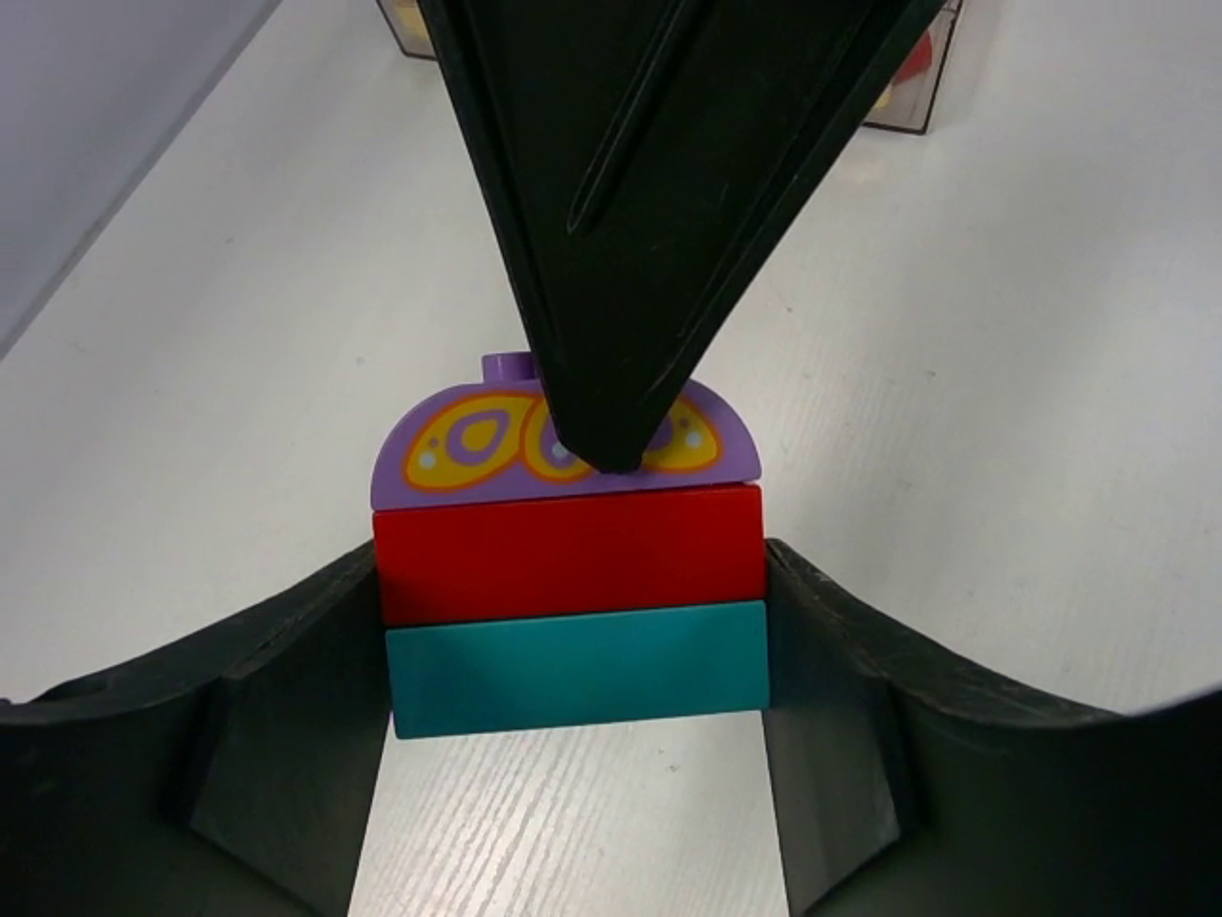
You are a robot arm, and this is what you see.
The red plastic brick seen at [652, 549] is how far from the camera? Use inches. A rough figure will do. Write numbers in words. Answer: five inches
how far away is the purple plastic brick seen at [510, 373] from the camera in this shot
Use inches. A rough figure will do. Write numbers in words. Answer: five inches
